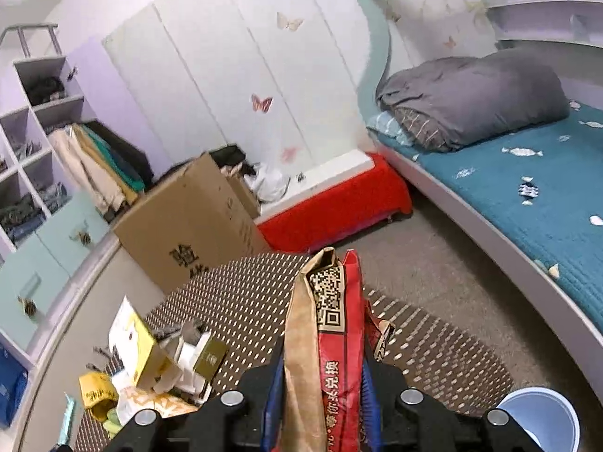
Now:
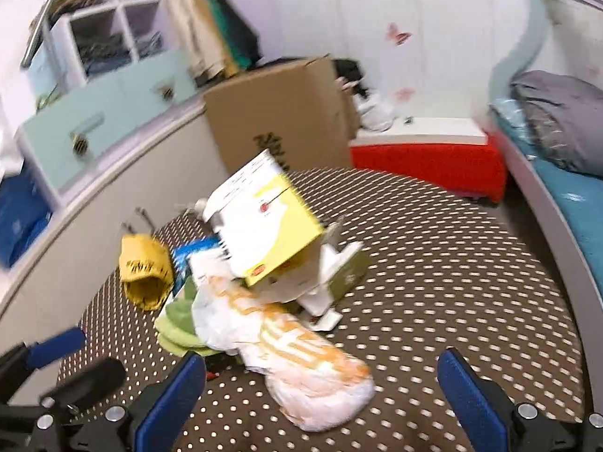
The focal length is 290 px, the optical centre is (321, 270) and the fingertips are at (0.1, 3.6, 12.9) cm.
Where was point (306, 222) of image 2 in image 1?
[147, 340]
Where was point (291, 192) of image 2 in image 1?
[139, 322]
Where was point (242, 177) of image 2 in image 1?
[120, 318]
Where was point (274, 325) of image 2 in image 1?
[159, 407]
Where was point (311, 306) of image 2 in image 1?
[188, 387]
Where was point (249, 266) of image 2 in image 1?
[132, 376]
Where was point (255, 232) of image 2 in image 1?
[130, 353]
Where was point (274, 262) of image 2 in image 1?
[139, 371]
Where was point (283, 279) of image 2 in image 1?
[163, 377]
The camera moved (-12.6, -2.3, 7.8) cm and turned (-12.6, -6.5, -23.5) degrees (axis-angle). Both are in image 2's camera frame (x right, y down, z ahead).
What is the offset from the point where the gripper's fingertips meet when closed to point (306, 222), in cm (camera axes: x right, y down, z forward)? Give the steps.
Match in image 1: (147, 340)
Lens distortion: too large to triangulate
Depth ≈ 16.4 cm
Right of the camera = (x − centre x) × depth ÷ focal length = (306 − 321) × 16.4 ÷ 290 = -0.8 cm
Down from the camera = (y − centre y) × depth ÷ focal length = (222 − 270) × 16.4 ÷ 290 = -2.7 cm
Offset = (right, down, depth) − fingertips = (-0.8, -2.7, 16.4) − (0.1, 3.6, 12.9) = (-0.9, -6.3, 3.5) cm
Would closing now pinch that exact spot? no
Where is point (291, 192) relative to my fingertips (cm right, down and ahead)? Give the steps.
Match in image 1: (139, 322)
Lens distortion: too large to triangulate
Depth ≈ 17.5 cm
Right of the camera ≈ -1.9 cm
Down from the camera ≈ -4.9 cm
Offset = (right, down, depth) − fingertips = (-1.9, -4.9, 17.5) − (0.1, 3.6, 12.9) = (-2.0, -8.5, 4.6) cm
Would closing now pinch that exact spot? no
